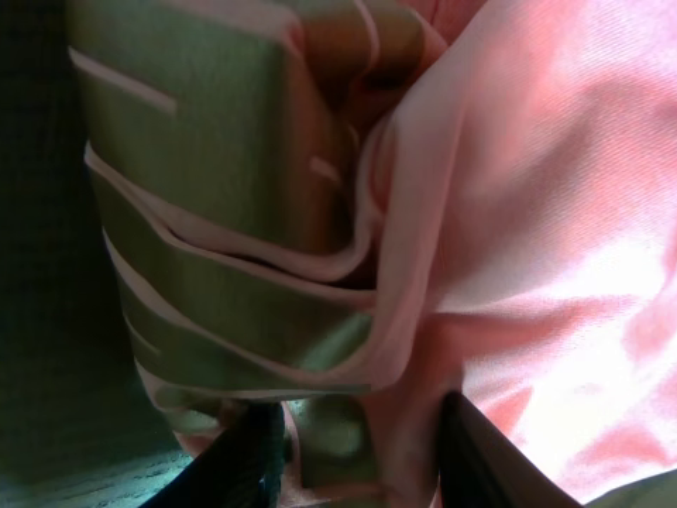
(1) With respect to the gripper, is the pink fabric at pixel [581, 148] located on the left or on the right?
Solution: right
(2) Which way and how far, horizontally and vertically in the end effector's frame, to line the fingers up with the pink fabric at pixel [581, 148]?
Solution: right 4.7 cm and up 5.1 cm
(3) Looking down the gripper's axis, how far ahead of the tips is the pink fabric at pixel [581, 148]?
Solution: 2.1 cm
